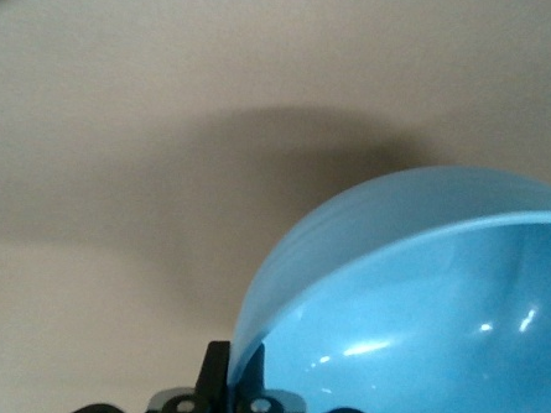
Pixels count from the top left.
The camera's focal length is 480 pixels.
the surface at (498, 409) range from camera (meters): 0.18
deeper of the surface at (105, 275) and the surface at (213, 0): surface at (105, 275)
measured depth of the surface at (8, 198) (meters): 0.22
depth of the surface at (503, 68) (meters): 0.17
